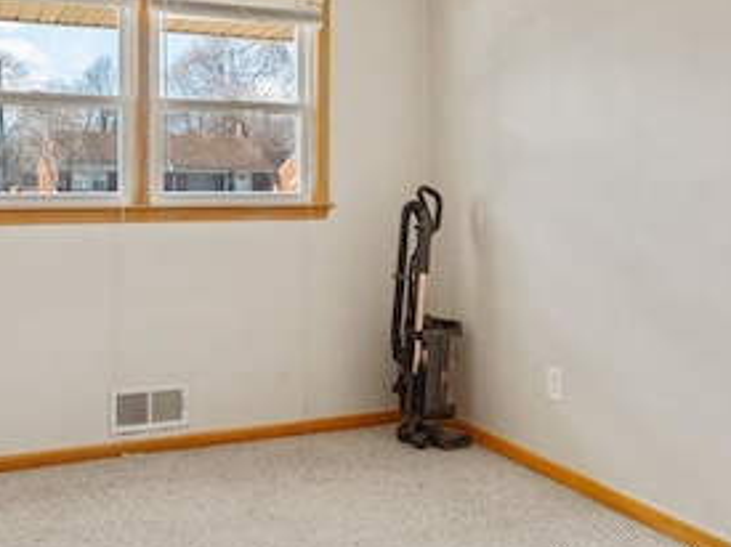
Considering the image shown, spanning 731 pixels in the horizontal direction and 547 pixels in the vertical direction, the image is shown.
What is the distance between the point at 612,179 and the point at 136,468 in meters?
2.39

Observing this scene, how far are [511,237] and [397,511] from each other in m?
1.38

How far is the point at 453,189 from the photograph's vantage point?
4388 millimetres

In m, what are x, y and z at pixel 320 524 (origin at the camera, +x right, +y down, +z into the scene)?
(-0.18, 0.93, 3.22)

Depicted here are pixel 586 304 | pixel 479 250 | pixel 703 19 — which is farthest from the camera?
pixel 479 250

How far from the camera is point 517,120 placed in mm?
3903

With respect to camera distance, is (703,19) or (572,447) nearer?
(703,19)

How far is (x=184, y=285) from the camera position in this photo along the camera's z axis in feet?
13.0

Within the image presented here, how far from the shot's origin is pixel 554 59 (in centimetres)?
365

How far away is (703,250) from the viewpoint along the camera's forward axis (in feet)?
9.98

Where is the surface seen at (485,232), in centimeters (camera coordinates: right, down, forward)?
(57, -22, 417)

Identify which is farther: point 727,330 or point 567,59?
point 567,59

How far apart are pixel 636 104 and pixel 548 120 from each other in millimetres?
501

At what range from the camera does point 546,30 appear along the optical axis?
3.67 metres

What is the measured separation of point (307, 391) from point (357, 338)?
1.27 ft

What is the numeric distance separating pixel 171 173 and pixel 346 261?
104cm

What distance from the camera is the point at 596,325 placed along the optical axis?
11.6 feet

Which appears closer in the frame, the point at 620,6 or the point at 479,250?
the point at 620,6

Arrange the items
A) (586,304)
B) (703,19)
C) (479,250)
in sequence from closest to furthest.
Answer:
(703,19), (586,304), (479,250)

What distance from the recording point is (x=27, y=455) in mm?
3662

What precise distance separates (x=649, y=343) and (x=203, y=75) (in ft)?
7.68

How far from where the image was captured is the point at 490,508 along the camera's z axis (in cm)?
345

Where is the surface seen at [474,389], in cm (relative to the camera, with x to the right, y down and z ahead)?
(53, 57, 433)
